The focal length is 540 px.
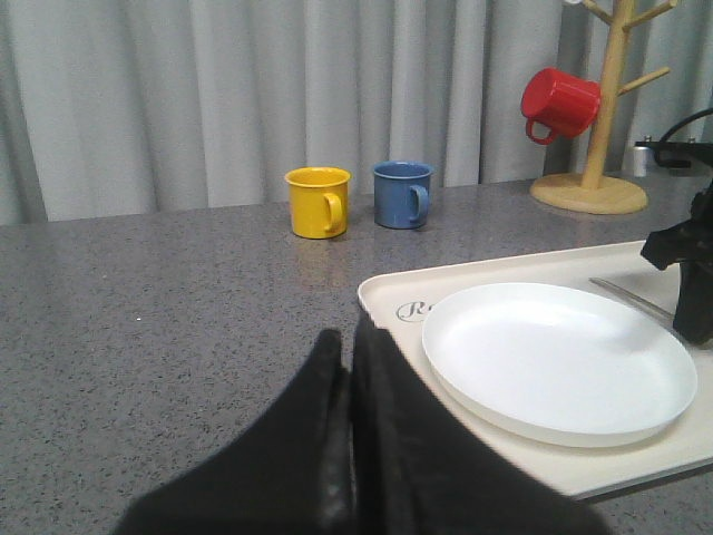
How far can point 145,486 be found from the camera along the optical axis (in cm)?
30.9

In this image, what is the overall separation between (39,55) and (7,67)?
0.051 metres

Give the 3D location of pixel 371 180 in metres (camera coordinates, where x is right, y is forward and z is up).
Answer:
(0.021, 0.819, 0.094)

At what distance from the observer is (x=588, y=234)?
65.3 cm

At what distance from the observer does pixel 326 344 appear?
4.44 inches

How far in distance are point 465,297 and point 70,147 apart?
0.517m

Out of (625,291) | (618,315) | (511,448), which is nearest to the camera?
(511,448)

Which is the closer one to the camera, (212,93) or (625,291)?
(625,291)

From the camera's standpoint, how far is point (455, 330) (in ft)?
1.450

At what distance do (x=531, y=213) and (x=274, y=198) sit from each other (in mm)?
358

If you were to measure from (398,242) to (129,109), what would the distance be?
0.370m

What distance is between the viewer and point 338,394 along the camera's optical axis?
9.7 centimetres

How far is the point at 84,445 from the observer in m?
0.339

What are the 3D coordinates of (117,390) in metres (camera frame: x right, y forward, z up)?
(-0.169, 0.387, -0.104)

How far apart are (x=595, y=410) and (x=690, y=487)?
67 mm

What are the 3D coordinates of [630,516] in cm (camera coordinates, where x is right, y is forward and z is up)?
(14.2, 28.6, -14.3)

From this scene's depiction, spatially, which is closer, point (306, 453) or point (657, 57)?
point (306, 453)

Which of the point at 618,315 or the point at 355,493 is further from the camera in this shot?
the point at 618,315

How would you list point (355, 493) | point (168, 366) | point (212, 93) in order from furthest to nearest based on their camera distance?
point (212, 93), point (168, 366), point (355, 493)

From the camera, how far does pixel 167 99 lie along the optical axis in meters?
0.702

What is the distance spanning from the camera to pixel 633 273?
1.794ft

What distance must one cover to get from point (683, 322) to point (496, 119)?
47.6cm

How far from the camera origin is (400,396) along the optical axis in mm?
88
